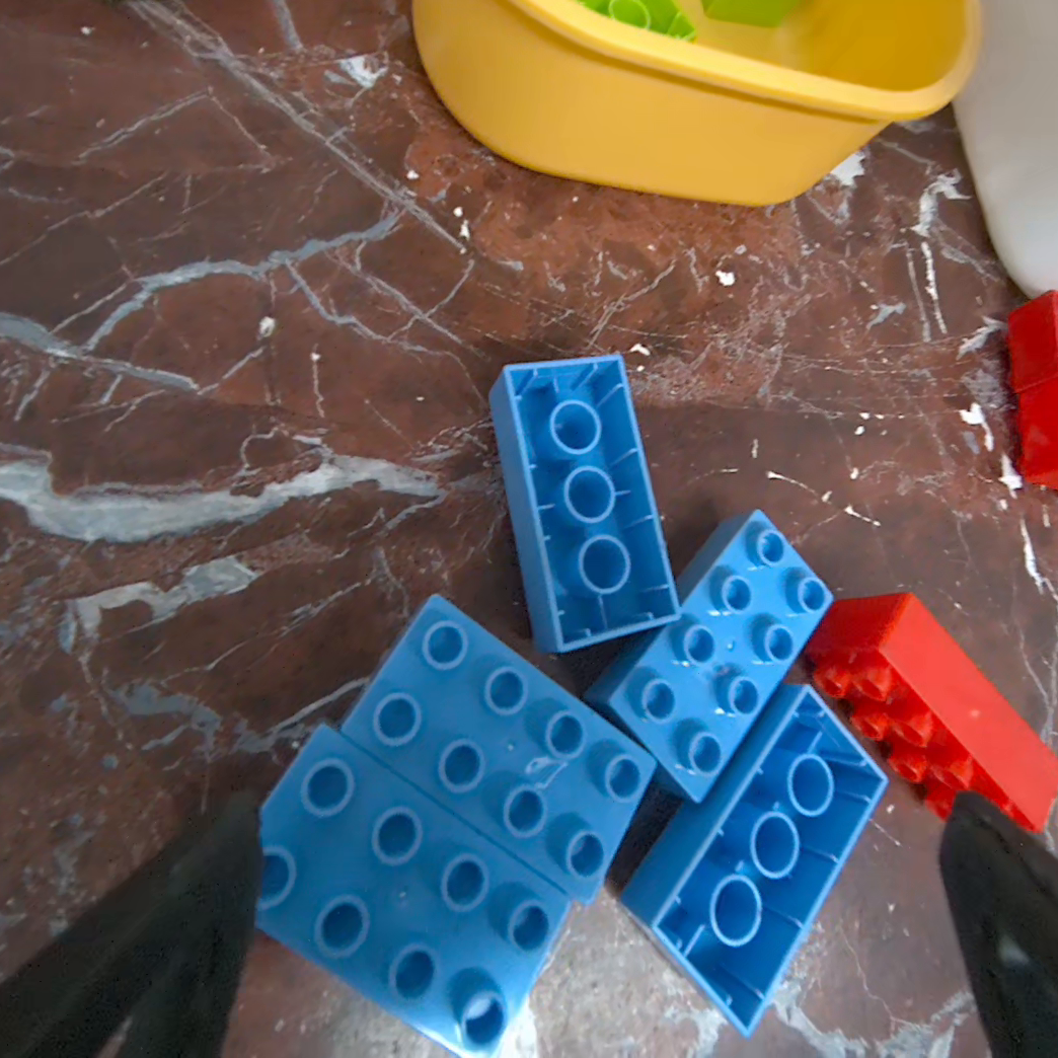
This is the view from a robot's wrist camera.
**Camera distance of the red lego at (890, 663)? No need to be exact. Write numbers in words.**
Seven inches.

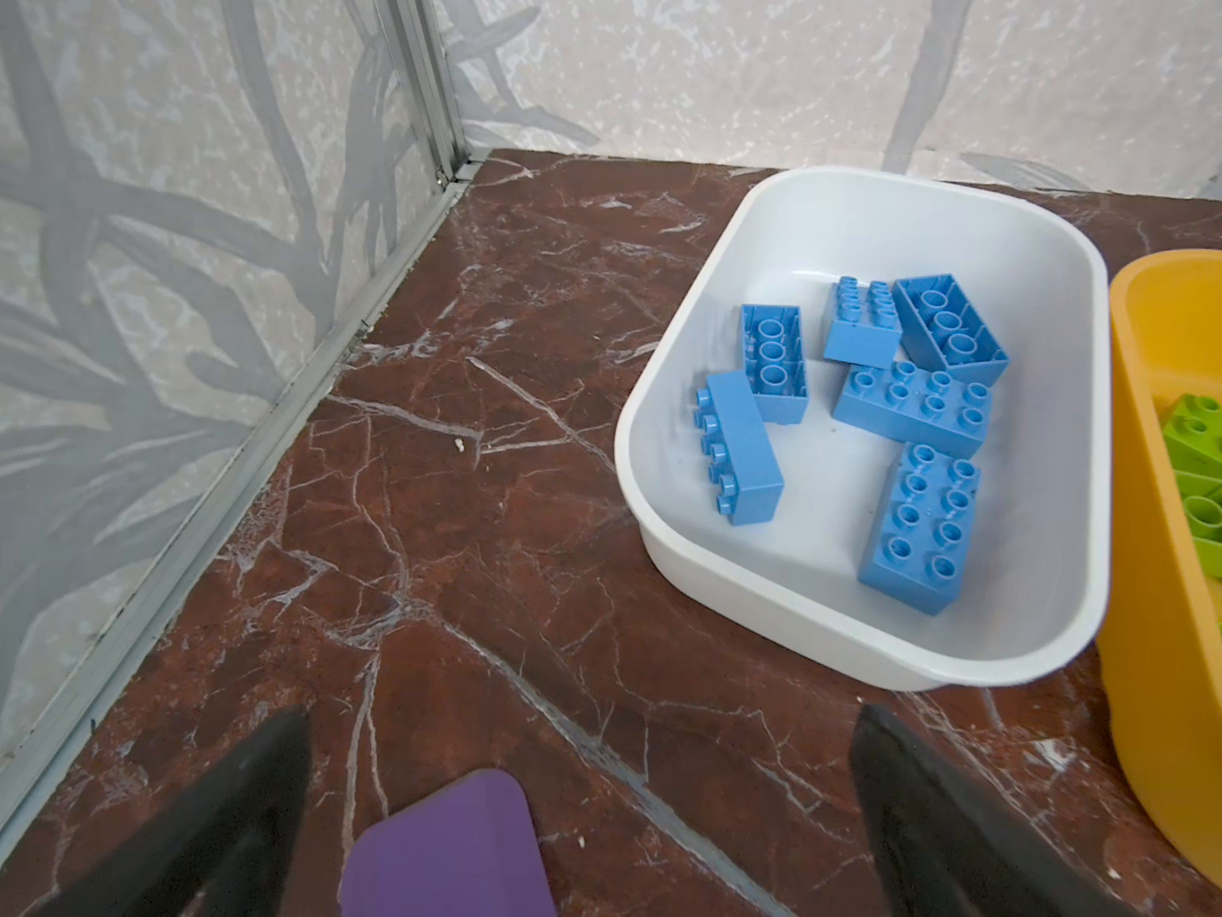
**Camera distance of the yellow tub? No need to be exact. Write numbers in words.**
Ten inches.

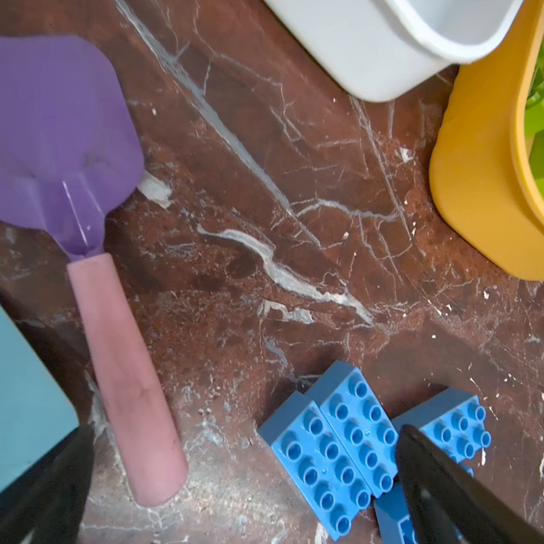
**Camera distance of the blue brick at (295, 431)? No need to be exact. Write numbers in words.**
Six inches.

